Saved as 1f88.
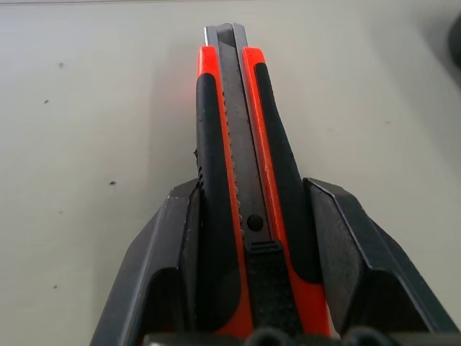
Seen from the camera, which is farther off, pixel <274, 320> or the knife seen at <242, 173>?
knife seen at <242, 173>
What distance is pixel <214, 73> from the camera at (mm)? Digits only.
106
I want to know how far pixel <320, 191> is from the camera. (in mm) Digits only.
79
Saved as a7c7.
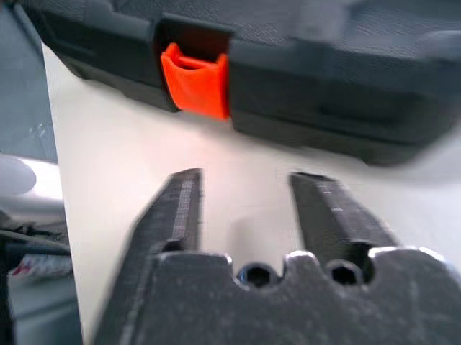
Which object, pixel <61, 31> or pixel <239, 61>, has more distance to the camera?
pixel <61, 31>
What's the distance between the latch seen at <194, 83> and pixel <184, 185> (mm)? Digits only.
67
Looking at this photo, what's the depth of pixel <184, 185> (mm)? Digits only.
83
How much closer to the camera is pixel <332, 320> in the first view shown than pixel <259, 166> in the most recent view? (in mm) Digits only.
82
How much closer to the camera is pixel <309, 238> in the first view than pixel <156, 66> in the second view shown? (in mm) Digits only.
59
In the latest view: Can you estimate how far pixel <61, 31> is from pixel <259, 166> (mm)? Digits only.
129
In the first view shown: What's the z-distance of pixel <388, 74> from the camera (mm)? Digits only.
145
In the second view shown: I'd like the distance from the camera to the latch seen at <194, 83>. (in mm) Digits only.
132
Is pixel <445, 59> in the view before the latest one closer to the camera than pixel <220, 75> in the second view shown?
No.
